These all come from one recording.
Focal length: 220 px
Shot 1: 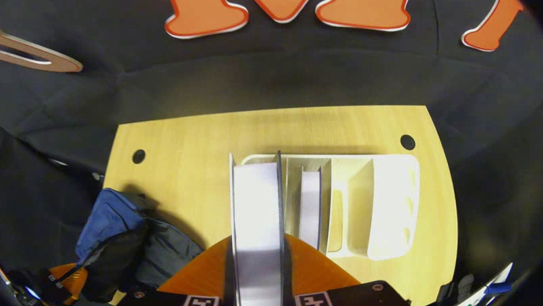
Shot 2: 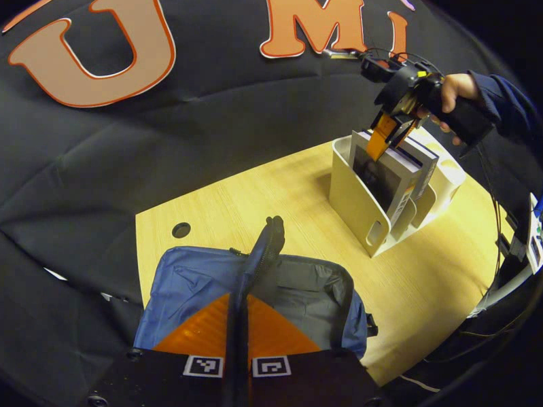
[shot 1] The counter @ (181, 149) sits 61.8 cm from the camera.
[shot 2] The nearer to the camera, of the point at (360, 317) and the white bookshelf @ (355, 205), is the point at (360, 317).
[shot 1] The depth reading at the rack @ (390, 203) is 36.4 cm.
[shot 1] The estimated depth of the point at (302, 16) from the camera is 24.3 cm.
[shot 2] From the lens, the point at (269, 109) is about 53.5 cm away.
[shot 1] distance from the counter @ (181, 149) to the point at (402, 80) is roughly 64.5 cm
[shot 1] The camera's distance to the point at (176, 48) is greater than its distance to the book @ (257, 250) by 16.1 cm.
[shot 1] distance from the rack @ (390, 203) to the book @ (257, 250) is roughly 33.5 cm
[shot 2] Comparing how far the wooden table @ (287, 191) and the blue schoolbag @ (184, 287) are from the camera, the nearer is the blue schoolbag.
